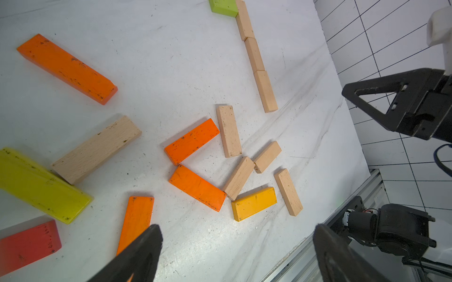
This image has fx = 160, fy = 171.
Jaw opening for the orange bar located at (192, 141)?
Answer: 1 in
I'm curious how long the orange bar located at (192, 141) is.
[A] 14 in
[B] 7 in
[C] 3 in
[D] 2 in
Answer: C
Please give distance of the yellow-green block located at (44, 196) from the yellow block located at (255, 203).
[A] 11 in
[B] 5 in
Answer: A
